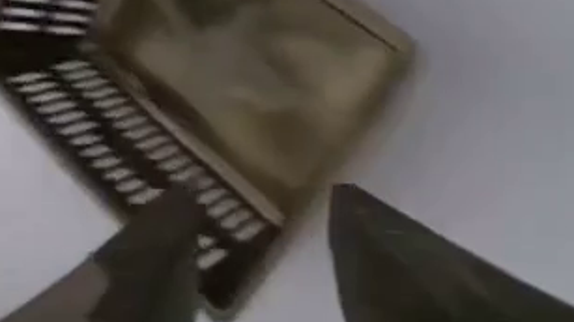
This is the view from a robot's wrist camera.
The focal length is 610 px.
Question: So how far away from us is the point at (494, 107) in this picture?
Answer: That's 0.207 m.

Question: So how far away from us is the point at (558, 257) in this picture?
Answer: That's 0.208 m.

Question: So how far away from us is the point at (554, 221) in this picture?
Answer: That's 0.206 m.

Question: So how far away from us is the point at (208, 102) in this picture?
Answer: That's 0.255 m.

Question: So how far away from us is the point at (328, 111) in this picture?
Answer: That's 0.232 m.

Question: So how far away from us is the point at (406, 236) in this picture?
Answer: That's 0.086 m.

